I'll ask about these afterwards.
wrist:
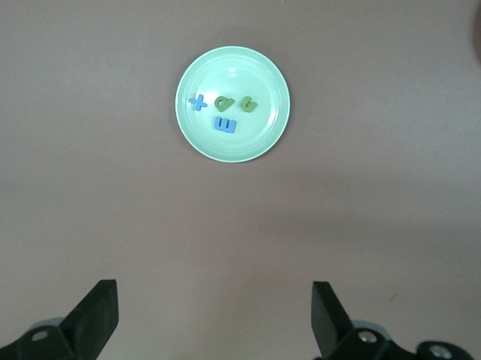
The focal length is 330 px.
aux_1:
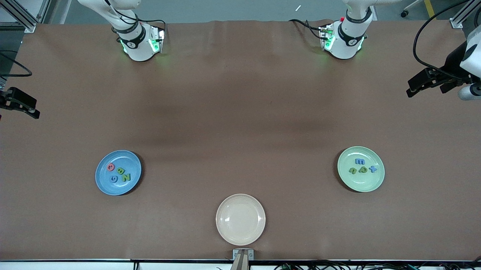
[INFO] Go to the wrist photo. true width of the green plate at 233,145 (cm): 20
